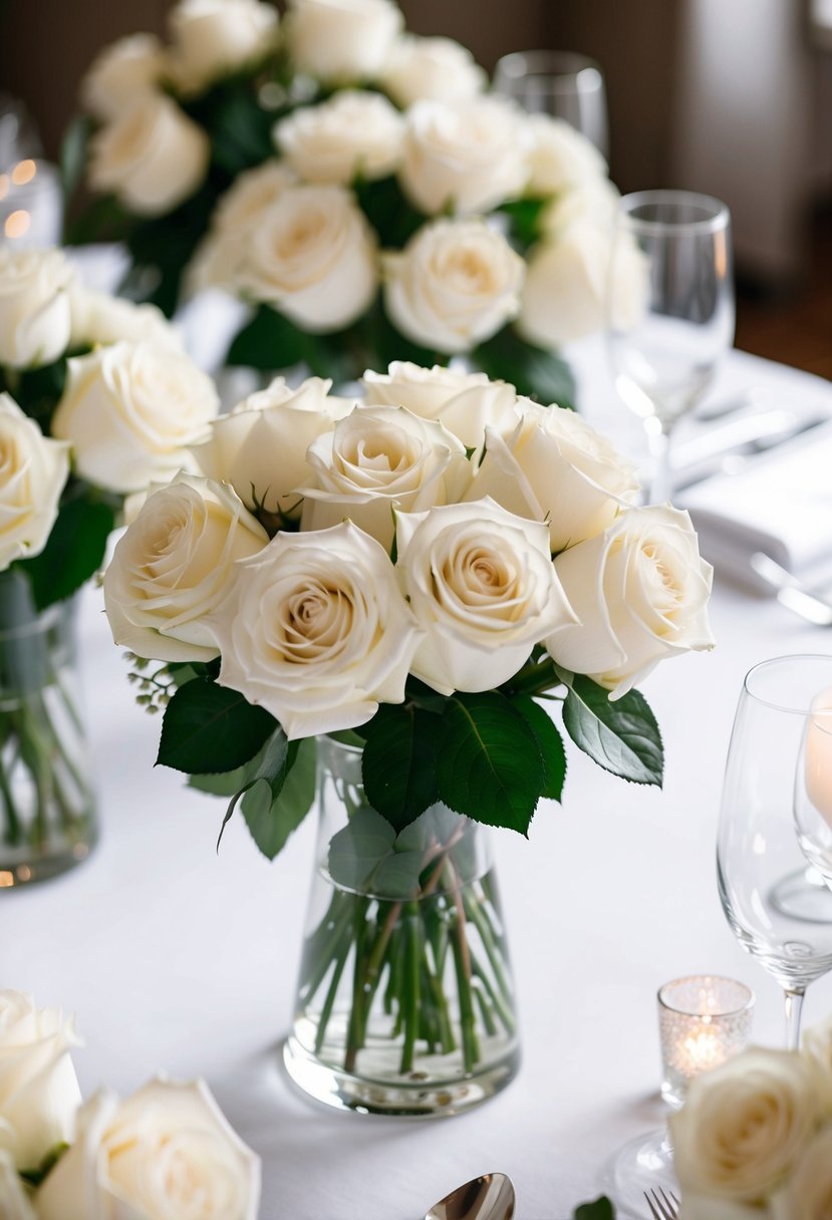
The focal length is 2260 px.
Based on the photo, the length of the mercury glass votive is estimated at 2 inches.
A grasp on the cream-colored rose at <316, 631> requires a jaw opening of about 3 inches.
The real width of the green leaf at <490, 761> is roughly 2 inches.
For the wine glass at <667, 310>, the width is 3 inches.
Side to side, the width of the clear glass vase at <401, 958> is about 3 inches.
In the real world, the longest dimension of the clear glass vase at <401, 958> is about 6 inches.
